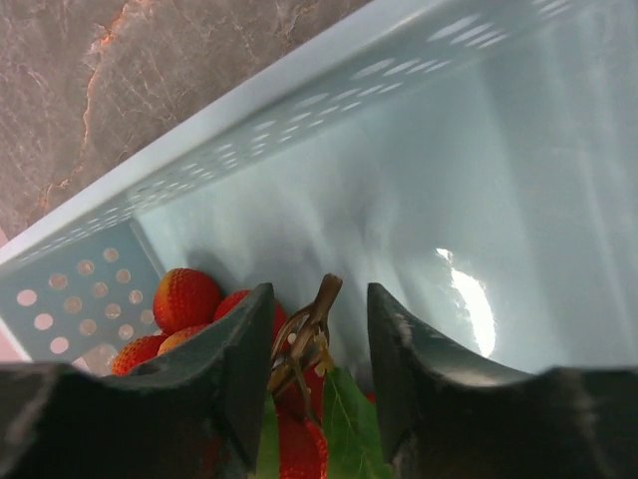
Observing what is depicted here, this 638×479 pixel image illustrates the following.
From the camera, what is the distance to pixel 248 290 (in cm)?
20.1

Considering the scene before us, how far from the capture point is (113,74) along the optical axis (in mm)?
199

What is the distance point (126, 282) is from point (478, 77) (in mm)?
214

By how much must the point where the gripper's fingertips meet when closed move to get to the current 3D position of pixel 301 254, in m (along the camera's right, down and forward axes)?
(-0.009, -0.012, 0.037)

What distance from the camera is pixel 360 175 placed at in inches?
6.08

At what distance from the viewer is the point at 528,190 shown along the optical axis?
12.8 cm

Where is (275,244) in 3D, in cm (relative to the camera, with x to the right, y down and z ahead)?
(-2.4, 0.3, 19.1)

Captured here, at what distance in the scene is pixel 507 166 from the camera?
128mm

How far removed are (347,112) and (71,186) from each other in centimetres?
21.8

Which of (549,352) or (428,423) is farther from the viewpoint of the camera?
(549,352)

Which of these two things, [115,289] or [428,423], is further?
[115,289]

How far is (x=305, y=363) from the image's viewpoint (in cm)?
14.4

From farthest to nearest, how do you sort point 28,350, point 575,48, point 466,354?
point 28,350 > point 575,48 > point 466,354

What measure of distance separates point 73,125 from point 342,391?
0.222 meters

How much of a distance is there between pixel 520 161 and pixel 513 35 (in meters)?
0.038

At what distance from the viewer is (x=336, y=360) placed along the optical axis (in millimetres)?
204

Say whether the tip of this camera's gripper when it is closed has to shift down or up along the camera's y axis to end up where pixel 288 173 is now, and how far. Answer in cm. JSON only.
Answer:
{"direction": "up", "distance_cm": 4.8}

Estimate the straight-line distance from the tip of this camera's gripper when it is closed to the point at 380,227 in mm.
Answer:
36

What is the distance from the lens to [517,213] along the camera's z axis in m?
0.132

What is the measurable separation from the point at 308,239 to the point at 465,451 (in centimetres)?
13.3

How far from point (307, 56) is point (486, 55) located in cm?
8.1

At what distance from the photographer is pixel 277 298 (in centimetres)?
20.7

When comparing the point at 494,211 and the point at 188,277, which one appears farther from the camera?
the point at 188,277

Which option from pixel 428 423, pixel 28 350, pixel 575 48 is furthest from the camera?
pixel 28 350

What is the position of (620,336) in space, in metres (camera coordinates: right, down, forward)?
(0.103, 0.034, 0.134)

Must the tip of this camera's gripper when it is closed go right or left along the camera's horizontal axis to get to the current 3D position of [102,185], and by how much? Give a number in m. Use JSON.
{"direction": "left", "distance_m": 0.056}

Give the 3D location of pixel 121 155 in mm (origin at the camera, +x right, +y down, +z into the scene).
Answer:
(-118, -48, 224)
